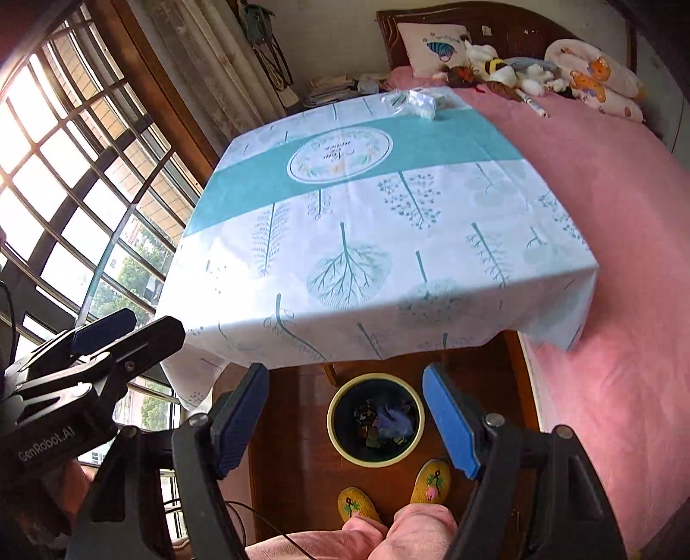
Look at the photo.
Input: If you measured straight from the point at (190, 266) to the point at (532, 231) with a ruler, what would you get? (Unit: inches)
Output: about 20.3 inches
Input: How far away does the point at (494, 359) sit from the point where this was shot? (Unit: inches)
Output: about 30.8 inches
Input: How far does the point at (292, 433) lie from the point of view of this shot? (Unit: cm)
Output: about 85.3 centimeters
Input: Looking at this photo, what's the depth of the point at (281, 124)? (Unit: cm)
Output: about 60.5 centimeters
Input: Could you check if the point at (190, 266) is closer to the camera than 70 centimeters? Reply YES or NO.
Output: YES
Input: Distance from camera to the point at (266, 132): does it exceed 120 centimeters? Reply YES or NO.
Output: NO
